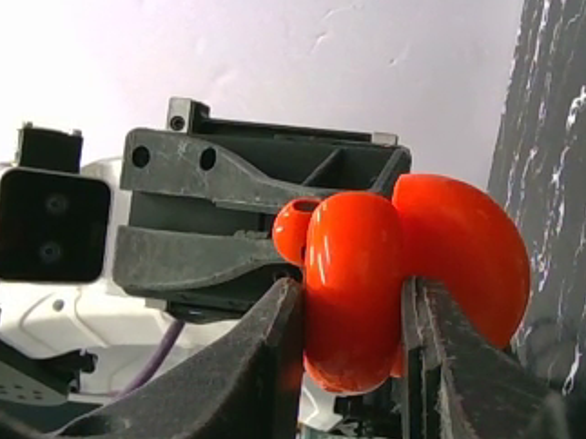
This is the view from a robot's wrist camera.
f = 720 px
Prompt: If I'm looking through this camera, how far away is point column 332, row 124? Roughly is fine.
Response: Looks like 32 inches.

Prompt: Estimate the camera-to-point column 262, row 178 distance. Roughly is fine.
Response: 8 inches from the camera.

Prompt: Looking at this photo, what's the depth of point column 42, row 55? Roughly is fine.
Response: 32 inches, roughly.

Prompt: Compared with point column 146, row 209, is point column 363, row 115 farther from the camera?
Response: yes

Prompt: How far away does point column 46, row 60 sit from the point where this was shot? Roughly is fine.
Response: It's roughly 32 inches from the lens.

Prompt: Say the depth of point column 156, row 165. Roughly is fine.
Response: Looks like 10 inches.

